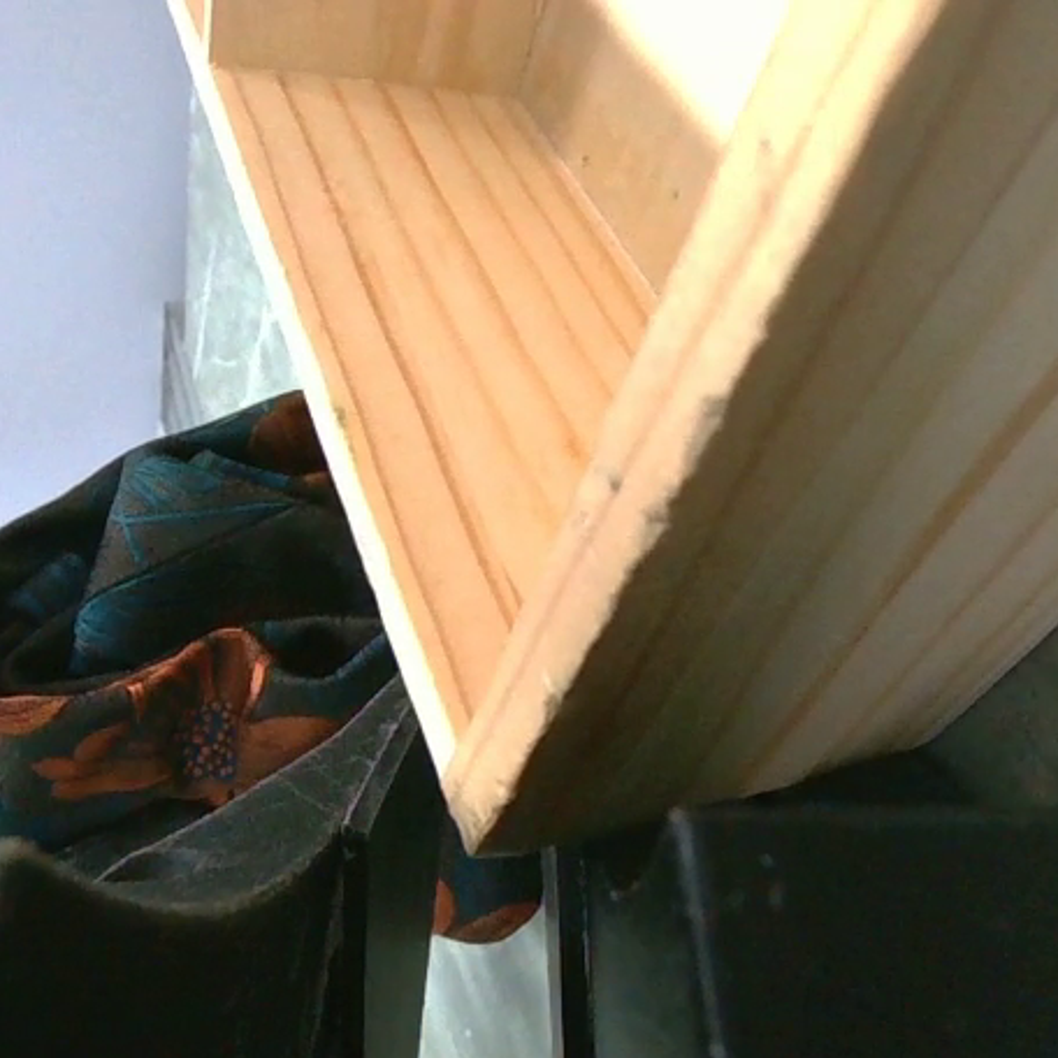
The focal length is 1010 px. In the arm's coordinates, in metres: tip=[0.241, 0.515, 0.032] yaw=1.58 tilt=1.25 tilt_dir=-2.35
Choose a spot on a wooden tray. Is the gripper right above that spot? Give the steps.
Wooden tray: at (806, 300)
Spot straight below the gripper: (494, 678)
Offset right in the image ≈ 0.102 m
Offset up in the image ≈ 0.042 m
Image right, in the arm's axes = (cos(yaw), sin(yaw)) = (cos(1.58), sin(1.58)) = (-0.009, 1.000)
Image up, in the arm's axes = (-sin(yaw), cos(yaw)) = (-1.000, -0.009)
Move = offset right · image right + offset up · image up = 0.102 · (-0.009, 1.000) + 0.042 · (-1.000, -0.009) = (-0.043, 0.102) m
New position = tip + move = (0.241, 0.515) + (-0.043, 0.102) = (0.198, 0.617) m
Length of the move = √((-0.043)² + 0.102²) = 0.111 m
Lined up (within 0.02 m)? 0.111 ≥ 0.02, so no
